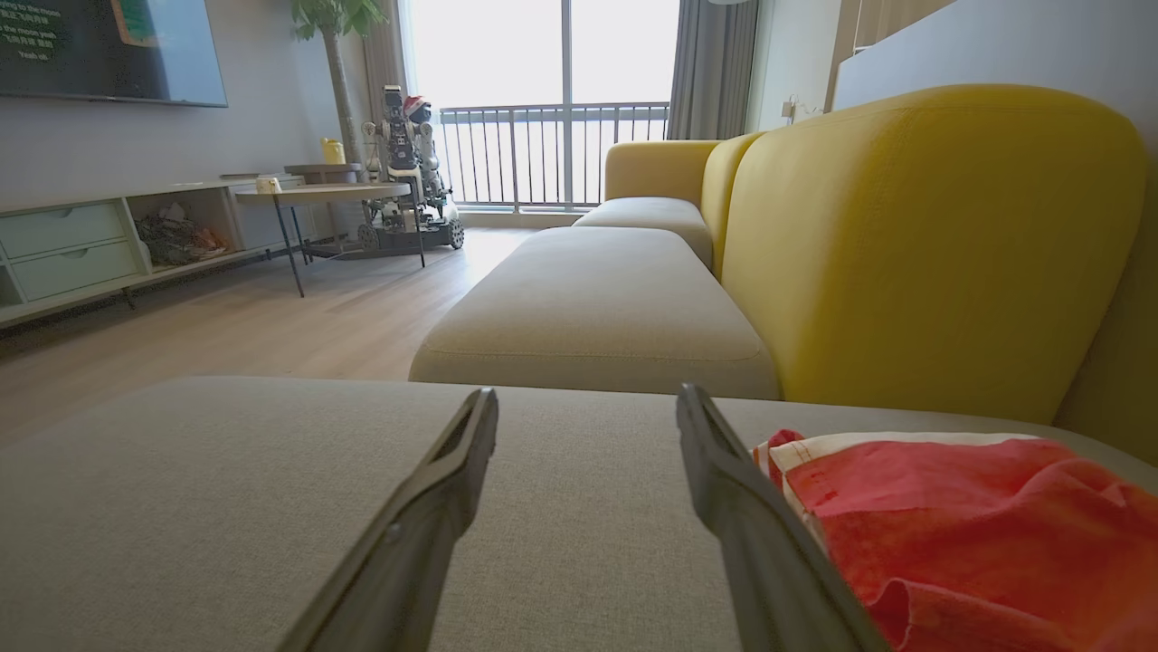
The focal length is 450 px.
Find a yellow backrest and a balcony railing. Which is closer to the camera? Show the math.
Yellow backrest: pixel (938, 205), depth: about 48.0 cm
Balcony railing: pixel (520, 152), depth: about 375.4 cm
Comparison: 48.0 < 375.4
Closer: yellow backrest
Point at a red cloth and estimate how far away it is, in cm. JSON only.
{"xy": [991, 540], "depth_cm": 18.5}
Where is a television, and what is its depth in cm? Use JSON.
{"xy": [122, 51], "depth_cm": 188.8}
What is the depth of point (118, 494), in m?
0.312
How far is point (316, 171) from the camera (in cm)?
276.3
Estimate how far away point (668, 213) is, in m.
1.876
